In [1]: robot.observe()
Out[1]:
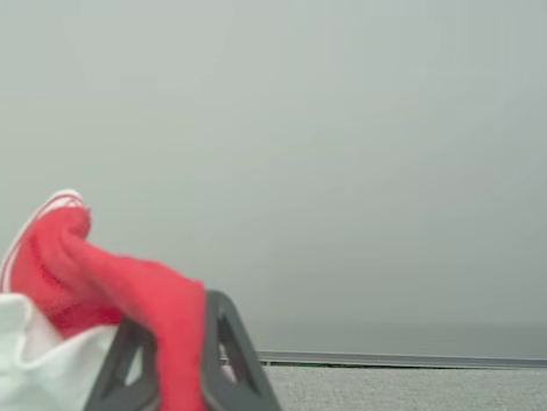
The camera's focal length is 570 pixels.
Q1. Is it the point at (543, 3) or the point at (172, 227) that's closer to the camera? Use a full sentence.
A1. Between the point at (543, 3) and the point at (172, 227), the one closer to the camera is the point at (543, 3).

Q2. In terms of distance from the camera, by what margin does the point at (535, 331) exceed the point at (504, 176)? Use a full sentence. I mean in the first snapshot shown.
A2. The camera's distance to the point at (535, 331) is greater than its distance to the point at (504, 176) by 4.8 inches.

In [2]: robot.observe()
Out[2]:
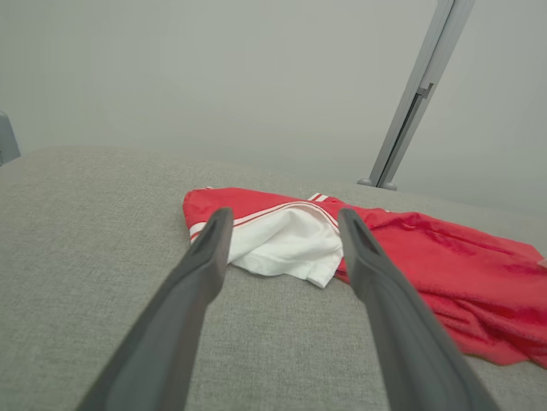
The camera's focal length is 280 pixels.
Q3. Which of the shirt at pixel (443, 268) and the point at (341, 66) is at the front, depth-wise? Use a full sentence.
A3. Out of the shirt at pixel (443, 268) and the point at (341, 66), closest to the camera is the shirt at pixel (443, 268).

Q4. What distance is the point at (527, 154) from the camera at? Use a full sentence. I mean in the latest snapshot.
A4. The point at (527, 154) appears at a camera distance of 25.7 inches.

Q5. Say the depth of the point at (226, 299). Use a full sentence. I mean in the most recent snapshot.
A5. The z-distance from the camera to the point at (226, 299) is 8.7 inches.

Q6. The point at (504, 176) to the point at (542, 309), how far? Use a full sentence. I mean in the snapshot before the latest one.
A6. The point at (504, 176) and the point at (542, 309) sit about 7.7 inches from each other.

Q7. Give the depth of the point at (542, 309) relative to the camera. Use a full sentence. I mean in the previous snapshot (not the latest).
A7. Measured from the camera, the point at (542, 309) is 26.9 inches away.

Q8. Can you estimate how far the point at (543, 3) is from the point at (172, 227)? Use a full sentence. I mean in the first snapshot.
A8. Measured in 3D, the distance from the point at (172, 227) to the point at (543, 3) is 15.5 inches.

